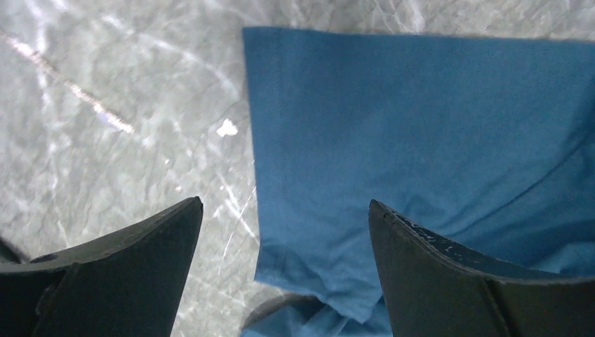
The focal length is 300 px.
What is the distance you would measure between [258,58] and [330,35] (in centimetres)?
4.1

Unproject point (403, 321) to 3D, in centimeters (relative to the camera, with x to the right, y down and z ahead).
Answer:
(3.5, 5.0, 9.9)

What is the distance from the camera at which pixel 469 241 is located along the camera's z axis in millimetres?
207

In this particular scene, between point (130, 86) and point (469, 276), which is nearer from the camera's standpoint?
point (469, 276)

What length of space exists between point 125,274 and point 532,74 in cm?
20.5

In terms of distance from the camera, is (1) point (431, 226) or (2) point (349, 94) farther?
(1) point (431, 226)

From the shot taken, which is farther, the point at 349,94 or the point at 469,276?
the point at 349,94

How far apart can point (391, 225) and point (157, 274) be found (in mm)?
84

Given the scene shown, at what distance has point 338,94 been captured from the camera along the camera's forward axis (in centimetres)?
17.3

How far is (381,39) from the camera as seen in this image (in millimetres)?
158

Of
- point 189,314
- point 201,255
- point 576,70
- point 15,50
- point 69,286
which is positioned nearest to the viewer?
point 69,286

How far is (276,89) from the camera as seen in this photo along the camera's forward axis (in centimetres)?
17.4

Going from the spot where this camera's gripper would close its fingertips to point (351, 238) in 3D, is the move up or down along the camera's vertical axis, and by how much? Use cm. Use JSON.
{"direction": "down", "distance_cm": 3.0}

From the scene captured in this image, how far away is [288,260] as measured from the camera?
224 mm

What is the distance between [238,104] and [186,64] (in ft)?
0.122

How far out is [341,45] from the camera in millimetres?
161

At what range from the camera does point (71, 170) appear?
0.719 feet

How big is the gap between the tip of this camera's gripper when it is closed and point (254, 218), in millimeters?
83

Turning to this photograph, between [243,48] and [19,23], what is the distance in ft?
0.428

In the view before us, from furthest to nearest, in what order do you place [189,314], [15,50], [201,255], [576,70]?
1. [189,314]
2. [201,255]
3. [15,50]
4. [576,70]

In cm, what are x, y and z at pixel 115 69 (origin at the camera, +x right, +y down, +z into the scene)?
(-10.9, -6.1, 18.1)

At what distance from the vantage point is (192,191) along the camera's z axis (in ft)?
0.718

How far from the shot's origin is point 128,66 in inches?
7.04

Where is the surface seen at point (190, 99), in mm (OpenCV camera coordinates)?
(-65, -44, 185)

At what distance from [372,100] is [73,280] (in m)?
0.155

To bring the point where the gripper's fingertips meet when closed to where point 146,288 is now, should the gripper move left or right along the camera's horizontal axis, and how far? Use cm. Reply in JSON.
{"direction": "left", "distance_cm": 4.1}

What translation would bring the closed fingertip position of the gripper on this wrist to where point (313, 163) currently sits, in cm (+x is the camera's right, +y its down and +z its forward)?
(1.7, -2.2, 4.6)
